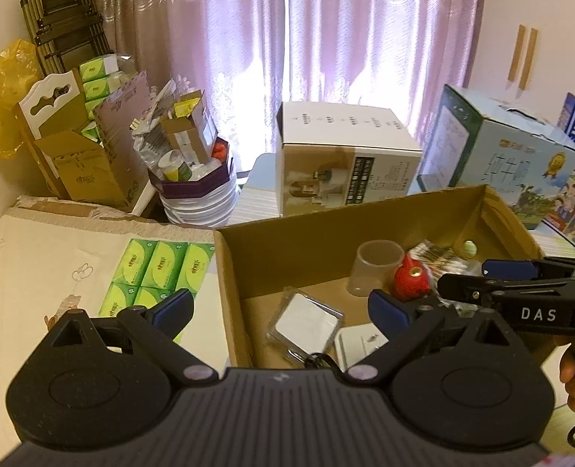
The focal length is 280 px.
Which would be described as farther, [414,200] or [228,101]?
[228,101]

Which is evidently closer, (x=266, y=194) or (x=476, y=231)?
(x=476, y=231)

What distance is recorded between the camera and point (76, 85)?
79.2cm

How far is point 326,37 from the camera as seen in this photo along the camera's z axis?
38.30 inches

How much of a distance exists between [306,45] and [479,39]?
766mm

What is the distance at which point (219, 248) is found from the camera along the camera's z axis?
209mm

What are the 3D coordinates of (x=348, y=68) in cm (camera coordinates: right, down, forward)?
(27.0, -72.2, 106.1)

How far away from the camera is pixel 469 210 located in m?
0.311

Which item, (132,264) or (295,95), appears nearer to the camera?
(132,264)

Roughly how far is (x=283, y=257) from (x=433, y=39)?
1.184 m

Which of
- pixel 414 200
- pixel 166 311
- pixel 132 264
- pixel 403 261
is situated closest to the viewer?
pixel 166 311

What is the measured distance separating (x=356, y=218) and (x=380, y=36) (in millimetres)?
1115

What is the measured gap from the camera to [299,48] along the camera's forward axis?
3.304ft

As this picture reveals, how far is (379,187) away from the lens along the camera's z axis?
0.355 m

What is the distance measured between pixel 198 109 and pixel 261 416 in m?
0.865

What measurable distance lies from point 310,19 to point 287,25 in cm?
9.9

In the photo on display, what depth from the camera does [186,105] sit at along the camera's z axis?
2.509 feet

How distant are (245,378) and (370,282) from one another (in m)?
0.254

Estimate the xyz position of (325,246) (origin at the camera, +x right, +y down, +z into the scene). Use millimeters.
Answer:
(38, 13, 280)

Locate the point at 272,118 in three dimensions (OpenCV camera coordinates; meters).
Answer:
(-0.069, -0.547, 1.268)

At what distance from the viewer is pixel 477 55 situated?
31.47 inches

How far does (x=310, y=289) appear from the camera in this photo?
0.330 meters

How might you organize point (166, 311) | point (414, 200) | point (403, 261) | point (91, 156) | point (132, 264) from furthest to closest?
point (91, 156)
point (132, 264)
point (403, 261)
point (414, 200)
point (166, 311)
